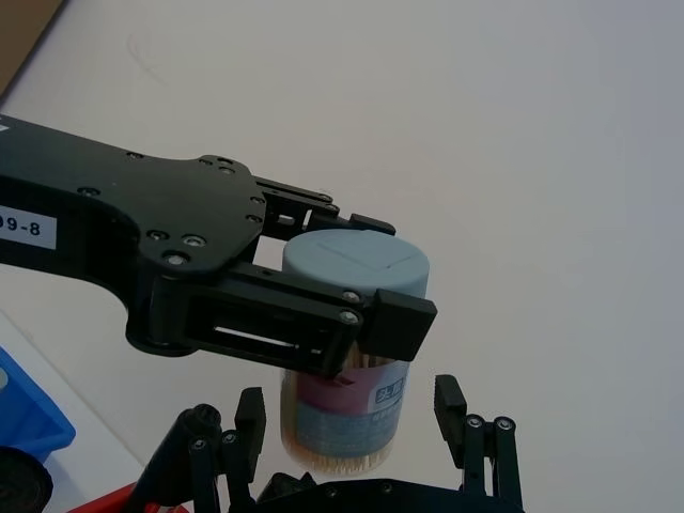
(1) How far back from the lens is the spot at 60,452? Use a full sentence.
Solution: The spot at 60,452 lies at roughly 0.423m from the camera.
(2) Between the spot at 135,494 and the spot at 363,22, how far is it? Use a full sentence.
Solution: Taking depth into account, the spot at 363,22 and the spot at 135,494 are 0.514m apart.
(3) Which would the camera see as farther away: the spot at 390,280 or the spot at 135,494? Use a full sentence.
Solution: Measured from the camera, the farther of the spot at 390,280 and the spot at 135,494 is the spot at 135,494.
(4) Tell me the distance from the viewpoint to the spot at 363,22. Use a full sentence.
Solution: The z-distance from the camera to the spot at 363,22 is 0.485m.
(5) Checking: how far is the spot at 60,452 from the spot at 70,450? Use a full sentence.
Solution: The distance of the spot at 60,452 from the spot at 70,450 is about 0.010m.
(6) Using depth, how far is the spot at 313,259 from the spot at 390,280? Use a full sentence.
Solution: The vector from the spot at 313,259 to the spot at 390,280 has a length of 0.025m.
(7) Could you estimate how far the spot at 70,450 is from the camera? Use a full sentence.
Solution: In camera coordinates, the spot at 70,450 has a depth of 0.432m.
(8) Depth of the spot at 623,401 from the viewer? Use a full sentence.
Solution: The camera's distance to the spot at 623,401 comes out to 0.351m.
